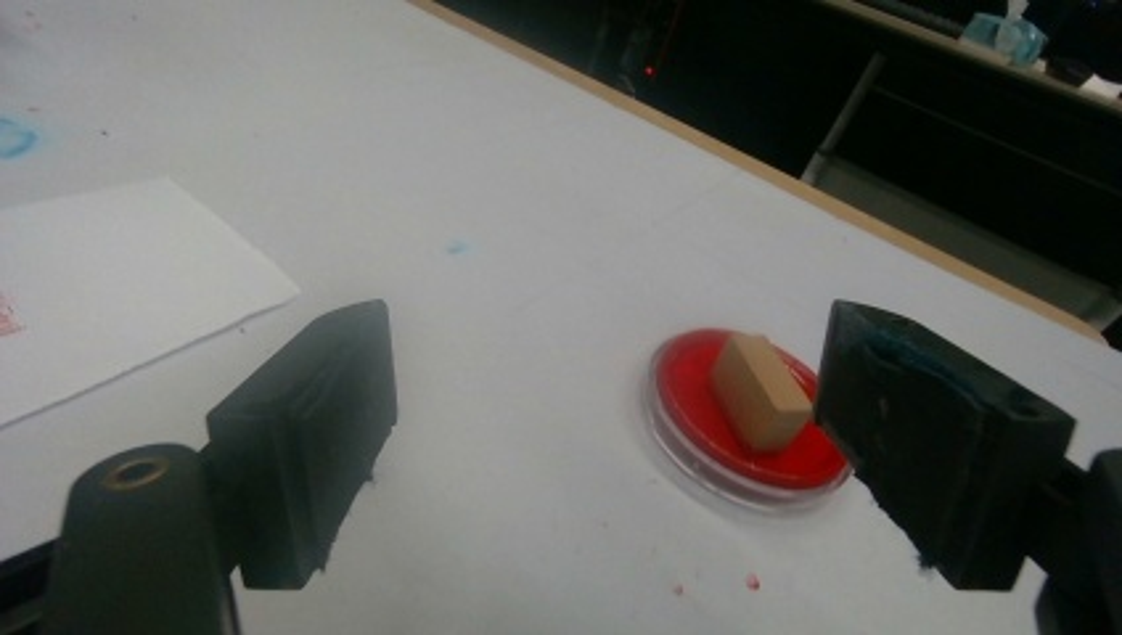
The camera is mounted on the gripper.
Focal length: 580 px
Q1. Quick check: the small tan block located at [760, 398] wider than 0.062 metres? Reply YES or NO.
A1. NO.

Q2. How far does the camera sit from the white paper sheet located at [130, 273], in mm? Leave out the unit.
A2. 204

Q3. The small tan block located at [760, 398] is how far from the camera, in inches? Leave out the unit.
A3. 7.4

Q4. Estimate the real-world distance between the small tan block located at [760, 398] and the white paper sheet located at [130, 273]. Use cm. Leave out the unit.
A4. 22.3

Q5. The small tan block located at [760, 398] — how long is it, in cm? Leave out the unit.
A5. 3.7

